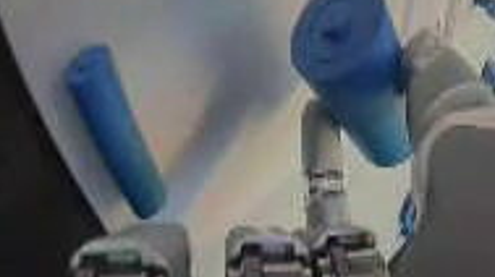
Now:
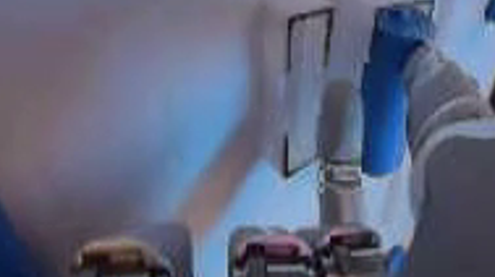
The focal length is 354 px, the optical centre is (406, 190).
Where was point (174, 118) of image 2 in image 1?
[250, 19]
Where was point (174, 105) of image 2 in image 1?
[251, 8]
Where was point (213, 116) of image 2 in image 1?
[280, 19]
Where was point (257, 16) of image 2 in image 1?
out of view
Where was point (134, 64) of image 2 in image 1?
out of view
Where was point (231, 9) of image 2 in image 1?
out of view
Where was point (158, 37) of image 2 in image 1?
out of view
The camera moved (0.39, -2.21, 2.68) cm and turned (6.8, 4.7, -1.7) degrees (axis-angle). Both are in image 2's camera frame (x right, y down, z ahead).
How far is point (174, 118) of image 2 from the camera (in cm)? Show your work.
Same point in image 1: (250, 19)
Lens distortion: too large to triangulate
Depth by eye: about 9.5 cm
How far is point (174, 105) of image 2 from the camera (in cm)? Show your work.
Same point in image 1: (251, 8)
Lens distortion: too large to triangulate
Depth by eye: about 9.3 cm
